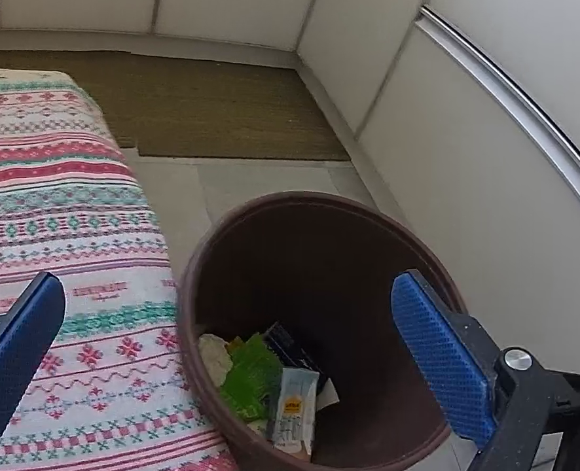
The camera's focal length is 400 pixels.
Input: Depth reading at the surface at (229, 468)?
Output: 24.3 cm
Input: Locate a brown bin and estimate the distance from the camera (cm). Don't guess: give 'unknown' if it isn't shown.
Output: (316, 222), 40.1 cm
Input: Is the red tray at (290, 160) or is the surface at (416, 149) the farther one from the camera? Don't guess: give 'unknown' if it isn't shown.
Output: unknown
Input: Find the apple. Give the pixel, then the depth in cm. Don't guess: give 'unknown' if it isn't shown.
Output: unknown
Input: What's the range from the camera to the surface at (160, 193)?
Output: 70.4 cm
